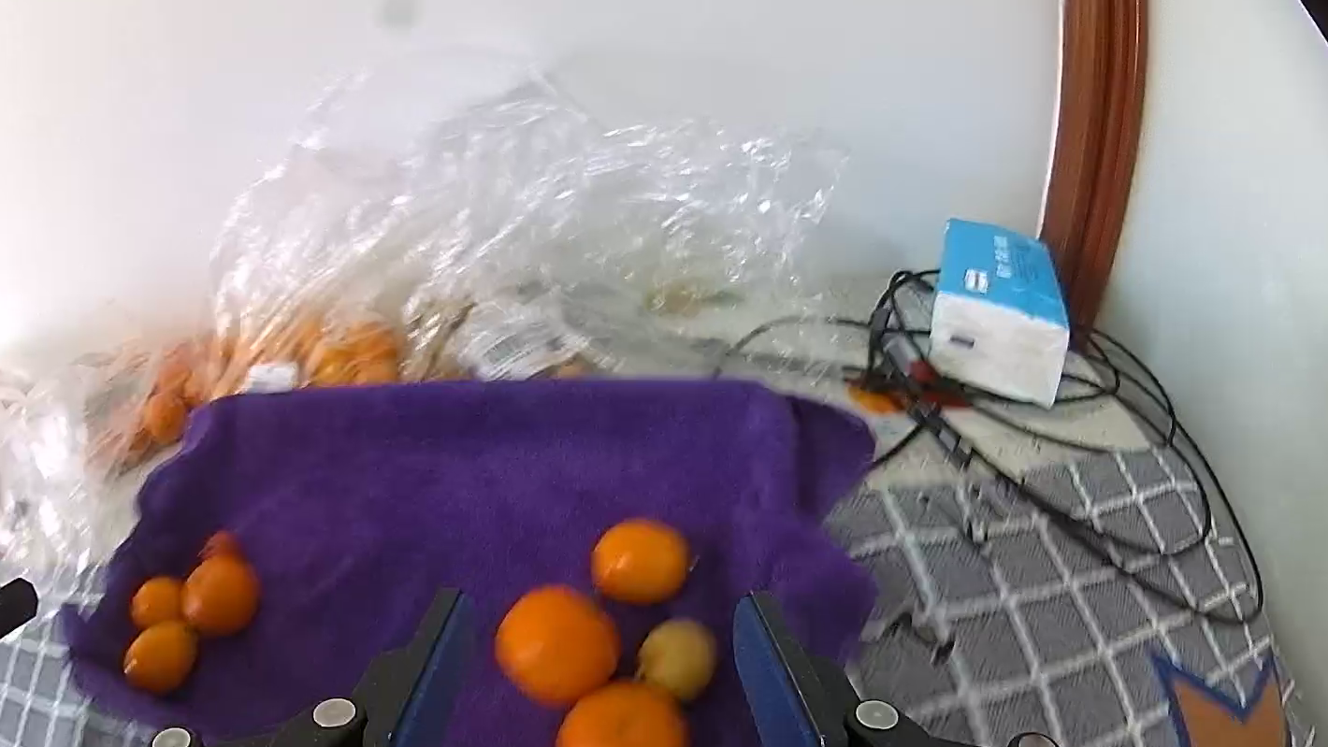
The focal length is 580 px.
In a smallest-to-largest lineup, would putting the smaller yellowish round citrus fruit located at (640, 559) before the blue-and-white box located at (999, 331) be a mistake?
Answer: No
Which one would leave more free room on a small plate if set down on it, the smaller yellowish round citrus fruit located at (640, 559) or the blue-and-white box located at (999, 331)?
Answer: The smaller yellowish round citrus fruit
